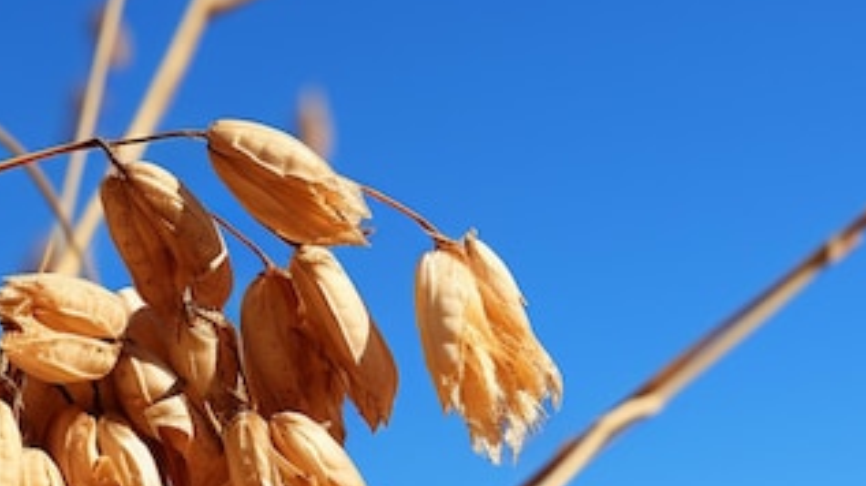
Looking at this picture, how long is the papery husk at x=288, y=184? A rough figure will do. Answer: ~2 cm.
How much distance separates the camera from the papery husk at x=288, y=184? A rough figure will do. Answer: ~29 cm.
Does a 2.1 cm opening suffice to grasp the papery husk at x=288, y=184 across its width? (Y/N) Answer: Y.
